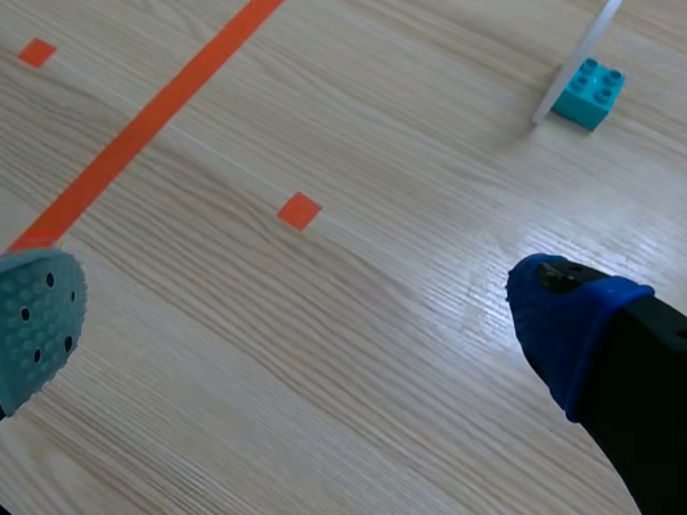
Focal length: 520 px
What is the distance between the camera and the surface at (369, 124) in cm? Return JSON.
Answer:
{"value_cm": 33.7}
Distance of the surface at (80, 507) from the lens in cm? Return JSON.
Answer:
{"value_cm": 24.8}
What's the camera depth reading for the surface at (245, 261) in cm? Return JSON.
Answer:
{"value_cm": 29.9}
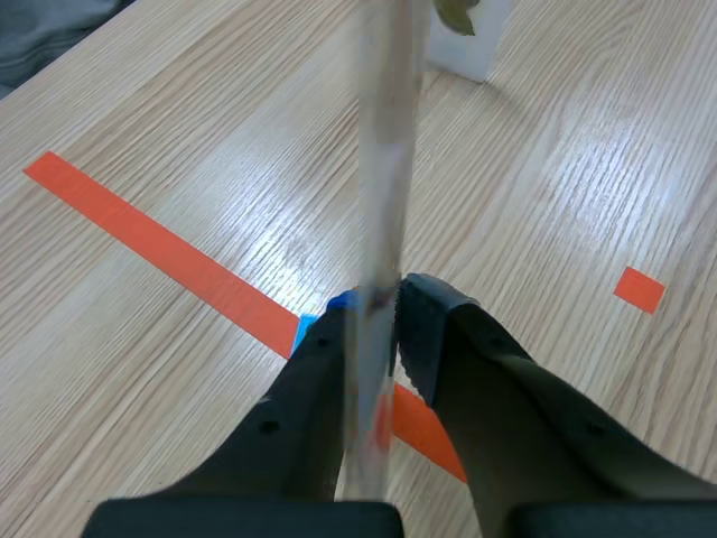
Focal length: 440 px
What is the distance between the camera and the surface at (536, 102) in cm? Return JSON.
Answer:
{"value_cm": 26.2}
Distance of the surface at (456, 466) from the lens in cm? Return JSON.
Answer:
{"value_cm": 18.3}
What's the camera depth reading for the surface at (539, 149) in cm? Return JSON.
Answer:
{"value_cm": 24.7}
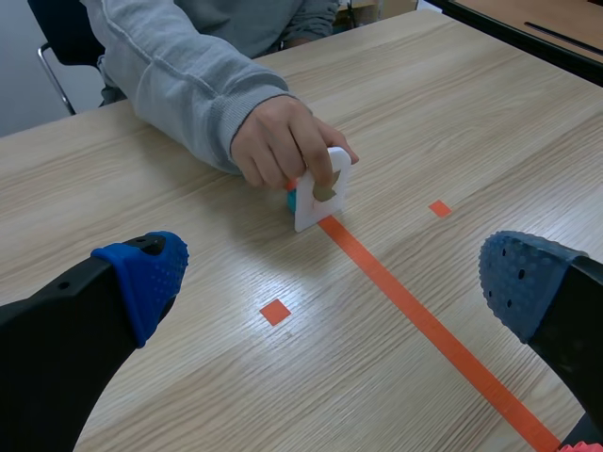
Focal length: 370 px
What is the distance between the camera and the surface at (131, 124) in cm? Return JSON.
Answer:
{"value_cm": 45.3}
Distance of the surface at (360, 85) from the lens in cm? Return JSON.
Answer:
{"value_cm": 51.5}
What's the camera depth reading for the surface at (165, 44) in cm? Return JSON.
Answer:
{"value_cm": 37.4}
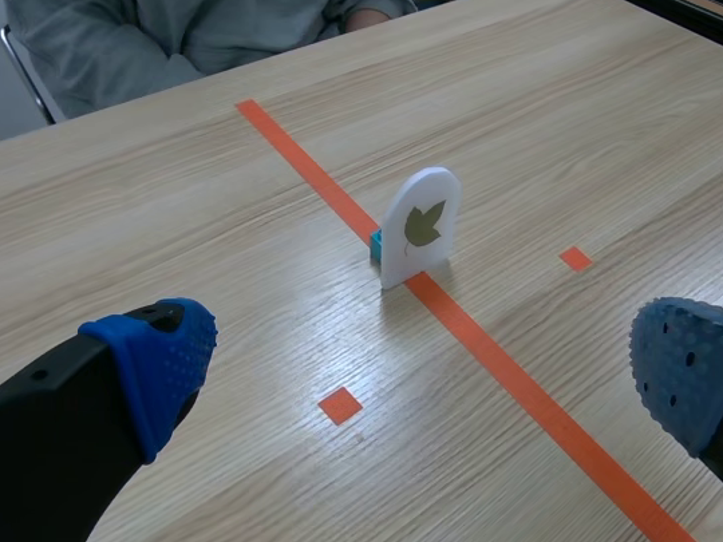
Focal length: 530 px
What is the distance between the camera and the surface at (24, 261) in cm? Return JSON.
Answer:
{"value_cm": 37.9}
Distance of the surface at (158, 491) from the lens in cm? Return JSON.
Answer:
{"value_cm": 28.0}
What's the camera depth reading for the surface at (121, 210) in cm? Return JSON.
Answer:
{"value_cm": 40.9}
